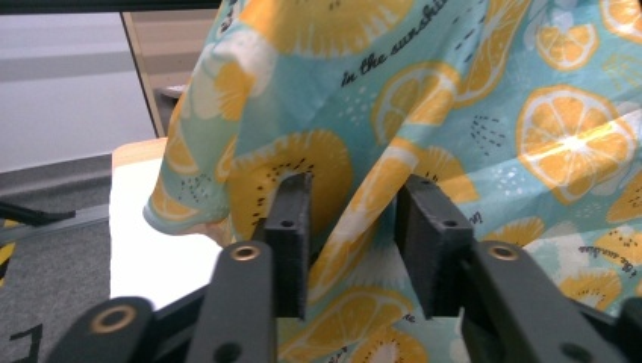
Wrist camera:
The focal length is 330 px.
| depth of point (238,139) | 8.9 centimeters |
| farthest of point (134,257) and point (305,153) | point (134,257) |
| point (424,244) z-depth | 8.3 centimeters |
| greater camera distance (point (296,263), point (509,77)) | point (509,77) |
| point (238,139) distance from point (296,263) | 3.7 centimeters |
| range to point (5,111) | 114.2 centimeters |
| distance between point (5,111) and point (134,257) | 127.6 centimeters |
